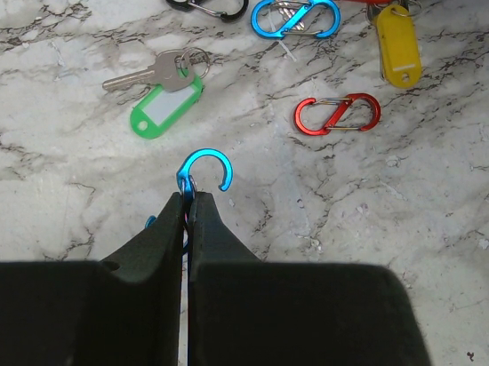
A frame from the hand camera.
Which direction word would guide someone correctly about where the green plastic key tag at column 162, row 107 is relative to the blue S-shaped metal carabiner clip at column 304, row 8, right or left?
left
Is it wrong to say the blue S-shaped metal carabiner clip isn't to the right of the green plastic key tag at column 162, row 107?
yes
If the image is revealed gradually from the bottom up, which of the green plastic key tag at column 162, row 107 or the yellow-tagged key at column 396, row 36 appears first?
the green plastic key tag
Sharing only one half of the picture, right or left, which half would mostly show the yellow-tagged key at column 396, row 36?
right
